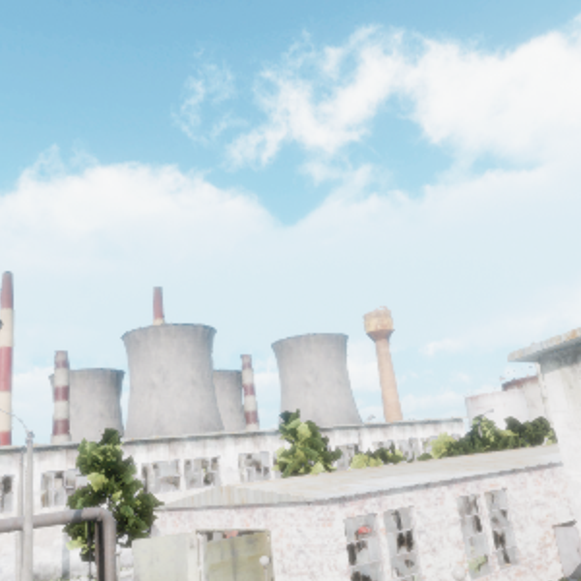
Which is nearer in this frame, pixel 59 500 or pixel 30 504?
pixel 30 504

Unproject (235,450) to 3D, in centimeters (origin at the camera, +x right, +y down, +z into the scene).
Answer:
(-527, 1514, 5912)

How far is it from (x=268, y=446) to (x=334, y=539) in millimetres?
40656

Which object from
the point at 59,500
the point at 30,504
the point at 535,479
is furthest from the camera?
the point at 59,500

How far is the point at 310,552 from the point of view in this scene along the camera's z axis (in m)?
22.2

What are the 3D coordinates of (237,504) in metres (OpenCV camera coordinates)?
(-2.19, 8.72, 25.53)

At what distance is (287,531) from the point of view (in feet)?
76.3

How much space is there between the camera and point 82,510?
3067 cm

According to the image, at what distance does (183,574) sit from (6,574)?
80.6 feet

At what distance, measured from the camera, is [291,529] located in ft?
75.8

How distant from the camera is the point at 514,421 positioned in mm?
60661

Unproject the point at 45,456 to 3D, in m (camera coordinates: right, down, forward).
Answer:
(-19.12, 12.92, 48.62)

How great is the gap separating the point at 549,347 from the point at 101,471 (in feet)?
91.0

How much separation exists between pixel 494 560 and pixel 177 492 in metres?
34.2

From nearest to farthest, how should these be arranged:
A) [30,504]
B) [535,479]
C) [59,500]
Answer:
[30,504]
[535,479]
[59,500]

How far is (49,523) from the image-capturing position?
29.5 m

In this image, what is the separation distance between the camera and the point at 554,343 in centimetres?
1377

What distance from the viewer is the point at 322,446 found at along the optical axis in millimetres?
42181

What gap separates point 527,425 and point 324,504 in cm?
4472

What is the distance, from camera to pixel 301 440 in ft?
137

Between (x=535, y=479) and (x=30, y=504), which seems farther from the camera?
(x=535, y=479)

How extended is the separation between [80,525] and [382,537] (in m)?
16.7
